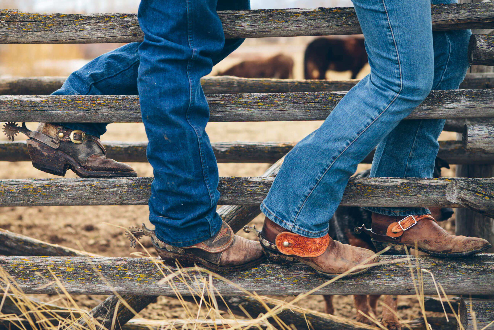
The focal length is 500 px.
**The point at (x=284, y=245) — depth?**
About 1.28 m.

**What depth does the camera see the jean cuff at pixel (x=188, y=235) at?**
About 1.28 m.

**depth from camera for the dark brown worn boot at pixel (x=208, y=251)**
About 1.30 m.

